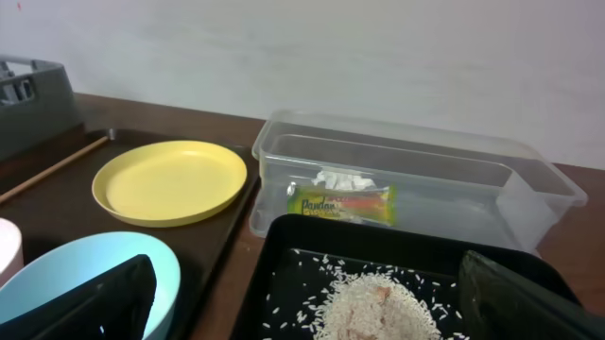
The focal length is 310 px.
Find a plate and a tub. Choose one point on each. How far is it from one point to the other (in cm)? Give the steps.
Plate: pixel (170, 181), depth ≈ 40.3 cm
Tub: pixel (529, 184), depth ≈ 34.7 cm
Offset across the image ≈ 43.3 cm
Depth offset = 40.3 - 34.7 = 5.6 cm
Straight-line distance = sqrt(offset across the image^2 + depth offset^2) = sqrt(43.3^2 + 5.6^2) = 43.7 cm
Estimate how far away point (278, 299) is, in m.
0.269
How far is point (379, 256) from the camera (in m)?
0.309
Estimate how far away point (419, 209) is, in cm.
38.4
